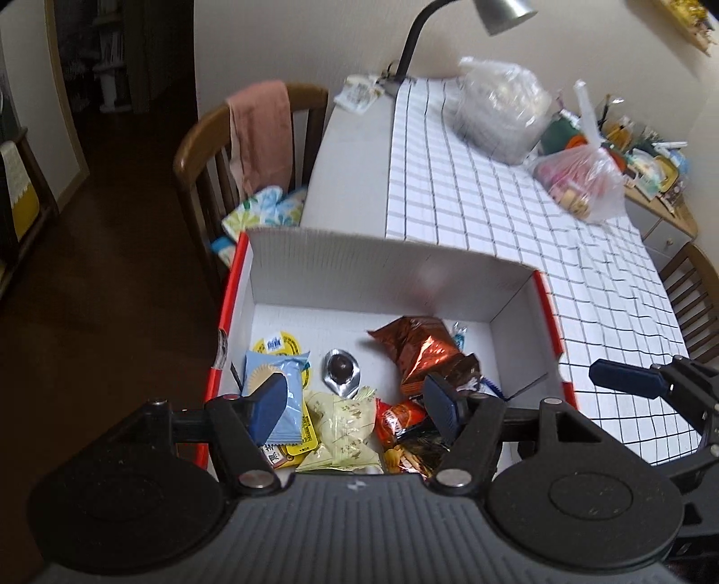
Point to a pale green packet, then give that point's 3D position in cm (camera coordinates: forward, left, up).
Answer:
[346, 431], at (24.3, 0.7, -10.0)

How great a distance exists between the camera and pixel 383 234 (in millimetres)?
438

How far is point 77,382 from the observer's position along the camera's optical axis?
0.866 m

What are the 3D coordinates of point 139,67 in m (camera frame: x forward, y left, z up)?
(1.596, 1.549, 1.664)

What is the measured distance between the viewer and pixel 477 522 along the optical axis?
0.047 meters

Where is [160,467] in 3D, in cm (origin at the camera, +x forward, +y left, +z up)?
(5.6, 4.2, -3.6)

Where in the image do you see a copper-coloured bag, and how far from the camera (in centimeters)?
(422, 351), 28.3 centimeters

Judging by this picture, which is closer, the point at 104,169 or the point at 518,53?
the point at 518,53

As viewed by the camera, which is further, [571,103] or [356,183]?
[571,103]

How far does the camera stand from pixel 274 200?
0.722 metres

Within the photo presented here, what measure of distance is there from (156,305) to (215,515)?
1279 mm

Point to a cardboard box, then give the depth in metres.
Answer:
(359, 265), 0.303 metres

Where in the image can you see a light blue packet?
[290, 415]

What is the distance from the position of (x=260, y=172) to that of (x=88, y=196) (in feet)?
4.720

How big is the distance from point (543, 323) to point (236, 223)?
1.992ft

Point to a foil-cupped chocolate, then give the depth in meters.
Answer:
[339, 370], 0.315 meters

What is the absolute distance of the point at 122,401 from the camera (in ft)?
2.898

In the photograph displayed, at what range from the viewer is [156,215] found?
4.391 ft

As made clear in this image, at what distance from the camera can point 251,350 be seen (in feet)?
1.037

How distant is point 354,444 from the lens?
238 millimetres

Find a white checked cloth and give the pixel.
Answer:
[494,202]

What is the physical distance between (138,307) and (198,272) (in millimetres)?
283

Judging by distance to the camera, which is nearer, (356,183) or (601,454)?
(601,454)
